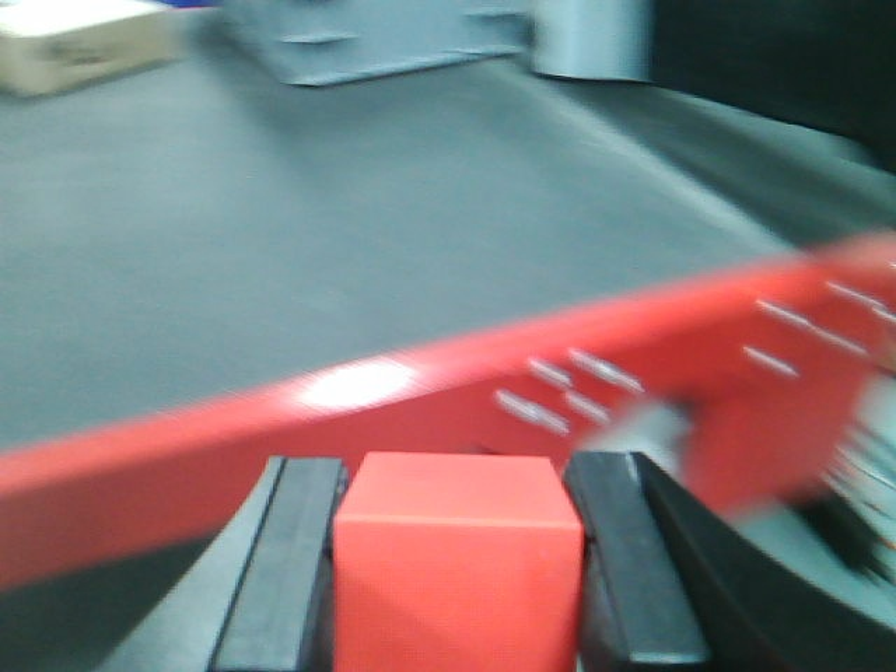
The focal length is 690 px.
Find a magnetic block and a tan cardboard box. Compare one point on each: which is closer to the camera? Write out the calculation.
Magnetic block: pixel (458, 546), depth ≈ 9.3 cm
Tan cardboard box: pixel (60, 45), depth ≈ 95.5 cm
Depths: 9.3 < 95.5
Closer to the camera: magnetic block
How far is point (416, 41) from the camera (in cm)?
106.4
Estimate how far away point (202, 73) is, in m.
1.110
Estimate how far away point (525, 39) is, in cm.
116.2
